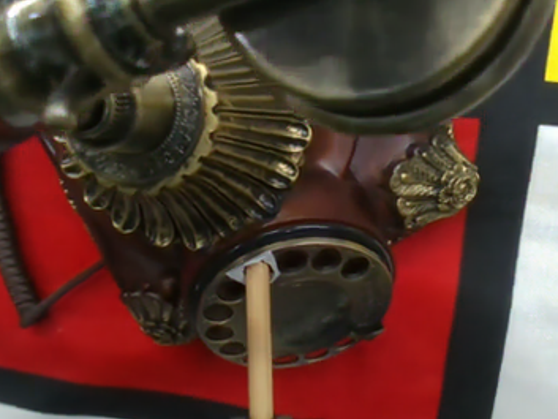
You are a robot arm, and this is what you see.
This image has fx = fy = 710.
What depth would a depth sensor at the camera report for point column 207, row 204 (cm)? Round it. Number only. 26
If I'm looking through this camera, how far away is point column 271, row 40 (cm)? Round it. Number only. 11
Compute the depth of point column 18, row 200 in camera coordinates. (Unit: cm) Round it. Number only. 40
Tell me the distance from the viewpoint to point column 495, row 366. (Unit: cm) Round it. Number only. 36
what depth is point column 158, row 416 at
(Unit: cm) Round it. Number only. 40
